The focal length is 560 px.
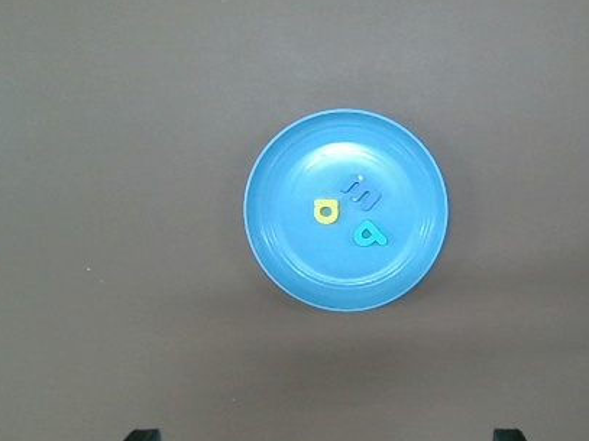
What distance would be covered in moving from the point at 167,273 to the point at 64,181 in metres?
0.138

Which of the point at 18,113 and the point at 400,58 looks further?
the point at 18,113

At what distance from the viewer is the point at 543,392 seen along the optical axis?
55.8 centimetres

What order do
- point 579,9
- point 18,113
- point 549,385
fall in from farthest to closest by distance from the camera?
1. point 18,113
2. point 549,385
3. point 579,9

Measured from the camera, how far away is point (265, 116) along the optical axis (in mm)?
564

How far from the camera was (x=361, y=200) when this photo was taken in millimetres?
553

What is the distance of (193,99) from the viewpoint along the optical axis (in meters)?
0.571

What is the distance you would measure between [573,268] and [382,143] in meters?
0.234

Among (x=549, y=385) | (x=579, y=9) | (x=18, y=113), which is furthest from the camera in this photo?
(x=18, y=113)

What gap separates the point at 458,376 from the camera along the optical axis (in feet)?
1.863

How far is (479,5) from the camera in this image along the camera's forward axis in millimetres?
526

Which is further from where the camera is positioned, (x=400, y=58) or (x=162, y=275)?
(x=162, y=275)

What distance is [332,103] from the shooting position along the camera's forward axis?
55.4 centimetres

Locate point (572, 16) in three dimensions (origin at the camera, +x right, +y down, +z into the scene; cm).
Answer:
(26.9, -19.9, 51.6)

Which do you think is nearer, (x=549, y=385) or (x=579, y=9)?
(x=579, y=9)

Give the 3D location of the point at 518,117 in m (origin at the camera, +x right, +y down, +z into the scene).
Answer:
(0.221, -0.102, 0.533)

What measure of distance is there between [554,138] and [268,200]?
0.290m

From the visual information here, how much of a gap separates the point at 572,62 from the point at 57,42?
1.657 ft

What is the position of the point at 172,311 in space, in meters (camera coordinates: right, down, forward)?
(-0.124, 0.094, 0.598)

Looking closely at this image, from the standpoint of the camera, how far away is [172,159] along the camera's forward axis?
580 mm

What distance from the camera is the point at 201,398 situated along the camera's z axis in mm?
604

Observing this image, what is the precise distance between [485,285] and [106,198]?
1.295 feet

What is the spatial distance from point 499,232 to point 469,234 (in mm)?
31
